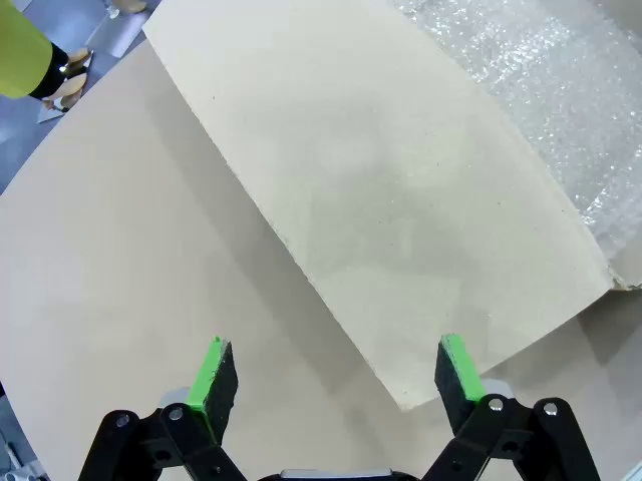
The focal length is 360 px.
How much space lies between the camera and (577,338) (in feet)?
0.703

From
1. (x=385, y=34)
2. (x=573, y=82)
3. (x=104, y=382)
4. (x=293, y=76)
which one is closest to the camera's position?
(x=385, y=34)

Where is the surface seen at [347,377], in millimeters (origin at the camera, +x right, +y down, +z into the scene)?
(18, 90, 238)

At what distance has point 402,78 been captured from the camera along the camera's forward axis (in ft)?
0.517

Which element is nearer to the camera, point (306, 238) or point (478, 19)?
point (306, 238)

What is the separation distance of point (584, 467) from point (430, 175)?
133 millimetres

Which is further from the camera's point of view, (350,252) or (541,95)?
(541,95)

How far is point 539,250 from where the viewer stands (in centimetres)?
14.1

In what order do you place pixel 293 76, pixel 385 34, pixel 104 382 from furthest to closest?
1. pixel 104 382
2. pixel 293 76
3. pixel 385 34

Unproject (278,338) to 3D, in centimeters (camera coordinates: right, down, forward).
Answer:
(-3.0, 6.5, 24.8)

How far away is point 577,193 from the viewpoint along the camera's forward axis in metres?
0.214

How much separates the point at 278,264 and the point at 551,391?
0.223 m

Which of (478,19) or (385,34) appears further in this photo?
(478,19)

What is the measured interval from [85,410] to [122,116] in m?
0.277

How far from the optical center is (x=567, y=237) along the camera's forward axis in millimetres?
134

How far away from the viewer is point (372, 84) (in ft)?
0.540

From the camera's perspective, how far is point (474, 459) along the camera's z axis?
7.3 cm

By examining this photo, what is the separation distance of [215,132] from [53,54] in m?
1.691

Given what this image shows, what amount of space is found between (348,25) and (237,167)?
10.2 cm

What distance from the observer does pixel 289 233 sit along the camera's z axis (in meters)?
0.196

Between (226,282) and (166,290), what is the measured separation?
2.07 inches

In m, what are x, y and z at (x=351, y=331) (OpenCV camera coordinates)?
(0.016, 0.045, 0.188)

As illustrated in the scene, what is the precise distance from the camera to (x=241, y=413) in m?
0.247
